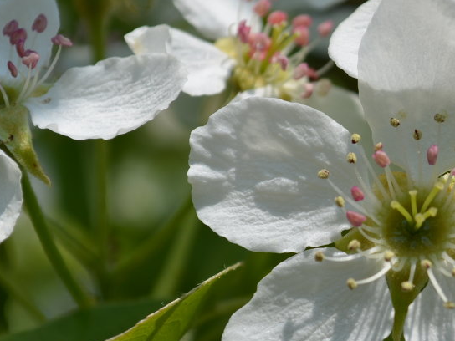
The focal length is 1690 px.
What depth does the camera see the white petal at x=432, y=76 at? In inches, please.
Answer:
approx. 4.7 in
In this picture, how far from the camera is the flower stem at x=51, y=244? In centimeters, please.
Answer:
approx. 12.4 cm
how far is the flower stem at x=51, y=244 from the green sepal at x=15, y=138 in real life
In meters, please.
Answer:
approx. 0.009 m
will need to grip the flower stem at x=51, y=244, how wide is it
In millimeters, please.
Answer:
approx. 1 mm
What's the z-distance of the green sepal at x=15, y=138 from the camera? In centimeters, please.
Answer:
approx. 12.0 cm
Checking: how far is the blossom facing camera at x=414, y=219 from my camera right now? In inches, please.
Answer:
approx. 4.8 in
